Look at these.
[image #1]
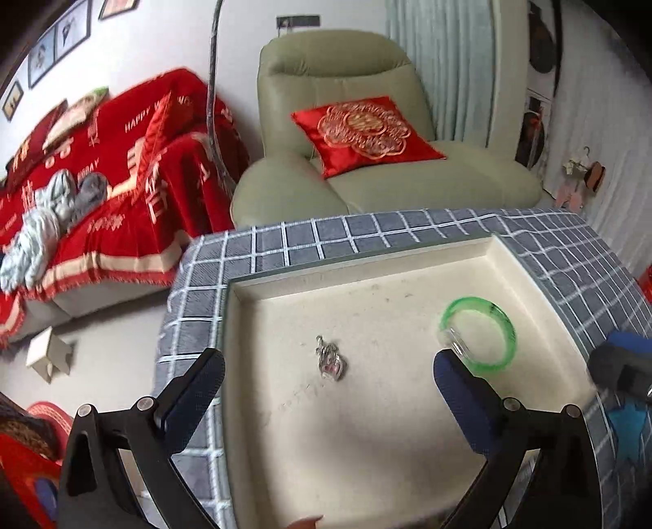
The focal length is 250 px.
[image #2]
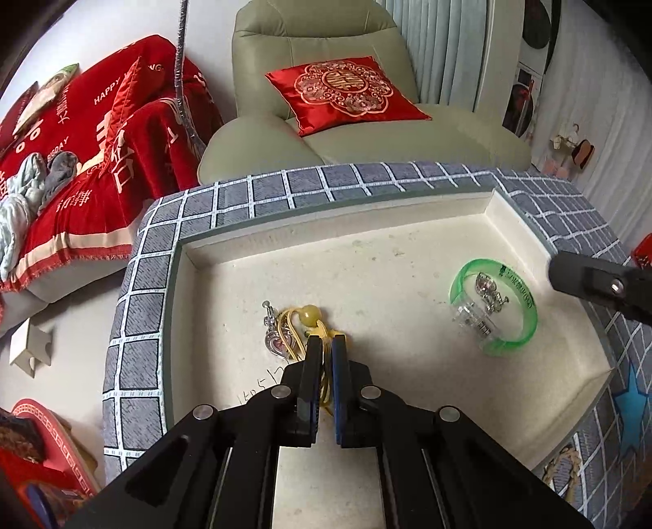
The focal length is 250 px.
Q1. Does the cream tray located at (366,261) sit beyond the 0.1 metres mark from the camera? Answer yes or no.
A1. yes

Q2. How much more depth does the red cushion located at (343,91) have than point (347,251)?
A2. approx. 0.396 metres

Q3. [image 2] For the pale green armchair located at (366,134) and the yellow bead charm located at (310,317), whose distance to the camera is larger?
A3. the pale green armchair

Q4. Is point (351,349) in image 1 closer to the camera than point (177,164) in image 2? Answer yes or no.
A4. yes

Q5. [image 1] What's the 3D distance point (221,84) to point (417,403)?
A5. approx. 1.563 metres

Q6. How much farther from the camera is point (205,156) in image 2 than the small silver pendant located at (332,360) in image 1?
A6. 0.269 metres

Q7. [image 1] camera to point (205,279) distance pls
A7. approx. 0.260 metres

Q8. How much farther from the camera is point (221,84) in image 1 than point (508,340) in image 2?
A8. 0.834 metres

